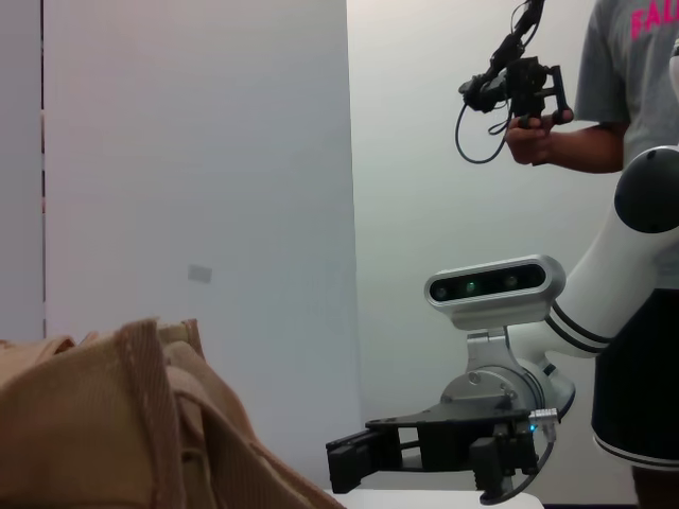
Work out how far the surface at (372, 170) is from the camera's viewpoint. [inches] 75 in.
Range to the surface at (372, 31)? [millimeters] Depth: 1898 mm.
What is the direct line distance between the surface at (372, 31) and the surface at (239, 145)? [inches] Close to 44 in.
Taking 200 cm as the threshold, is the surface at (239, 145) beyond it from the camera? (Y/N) N
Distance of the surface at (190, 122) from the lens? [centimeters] Its depth is about 93 cm.
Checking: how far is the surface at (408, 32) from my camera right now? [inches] Looks like 75 in.
